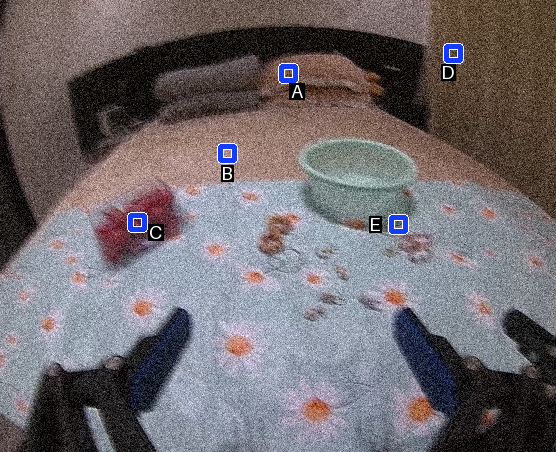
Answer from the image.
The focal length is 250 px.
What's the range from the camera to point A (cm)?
131.0 centimetres.

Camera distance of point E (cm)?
38.2 centimetres.

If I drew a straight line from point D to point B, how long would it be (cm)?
160.7 centimetres.

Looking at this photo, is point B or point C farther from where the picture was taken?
Point B.

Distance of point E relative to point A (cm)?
130.8 centimetres.

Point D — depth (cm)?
103.1 centimetres.

